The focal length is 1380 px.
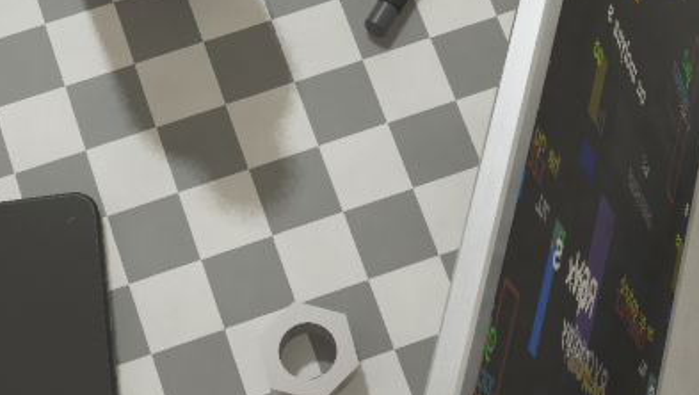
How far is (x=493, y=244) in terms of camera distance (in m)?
0.302

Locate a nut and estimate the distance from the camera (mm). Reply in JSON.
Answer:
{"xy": [303, 324], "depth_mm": 484}

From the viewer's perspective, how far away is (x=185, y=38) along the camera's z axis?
0.535 m

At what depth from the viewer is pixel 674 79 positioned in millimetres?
446

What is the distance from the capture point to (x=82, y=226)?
0.501 meters

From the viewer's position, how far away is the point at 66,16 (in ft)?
1.764

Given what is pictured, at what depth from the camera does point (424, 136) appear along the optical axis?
0.522m

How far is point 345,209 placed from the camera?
0.513 m

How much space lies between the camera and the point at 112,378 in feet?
1.590
